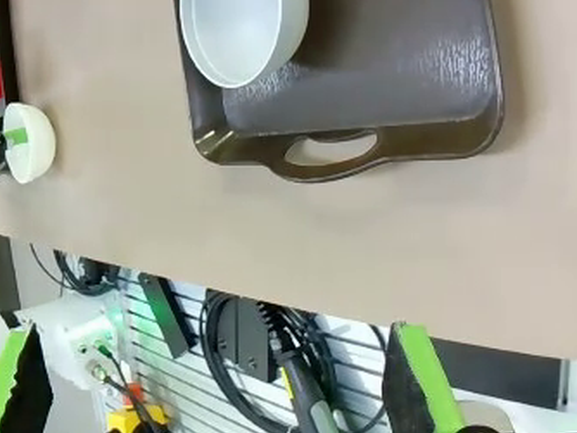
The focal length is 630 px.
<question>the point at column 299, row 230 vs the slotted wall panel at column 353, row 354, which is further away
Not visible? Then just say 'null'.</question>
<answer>The slotted wall panel at column 353, row 354.</answer>
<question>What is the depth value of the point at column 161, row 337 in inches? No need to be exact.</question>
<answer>39 inches.</answer>
